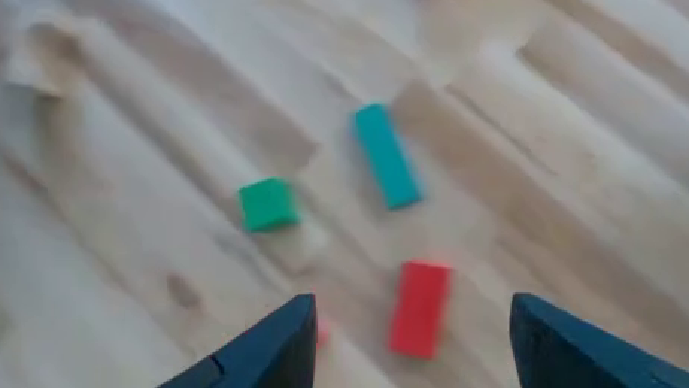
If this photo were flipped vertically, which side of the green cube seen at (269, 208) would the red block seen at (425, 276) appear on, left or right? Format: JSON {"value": "right"}
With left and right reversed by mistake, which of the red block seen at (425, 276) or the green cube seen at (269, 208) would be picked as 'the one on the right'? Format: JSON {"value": "the green cube"}
